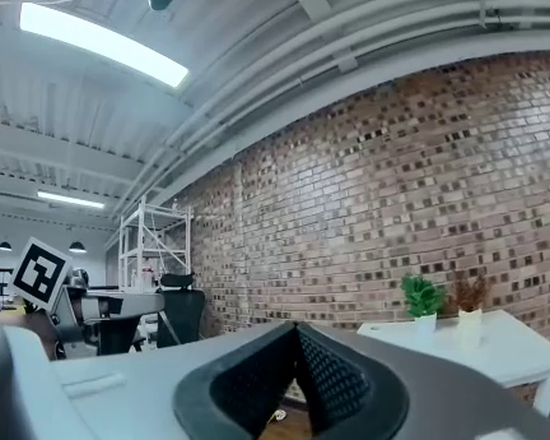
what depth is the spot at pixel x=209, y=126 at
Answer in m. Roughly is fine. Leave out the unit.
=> 1.8
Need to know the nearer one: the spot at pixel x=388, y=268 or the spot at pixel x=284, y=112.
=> spot at pixel x=388, y=268
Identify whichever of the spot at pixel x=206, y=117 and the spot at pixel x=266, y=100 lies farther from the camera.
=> spot at pixel x=206, y=117
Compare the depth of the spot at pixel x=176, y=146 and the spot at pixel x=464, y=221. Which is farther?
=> spot at pixel x=176, y=146
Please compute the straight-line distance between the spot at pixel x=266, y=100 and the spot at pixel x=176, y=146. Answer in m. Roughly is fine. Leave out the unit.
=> 1.2
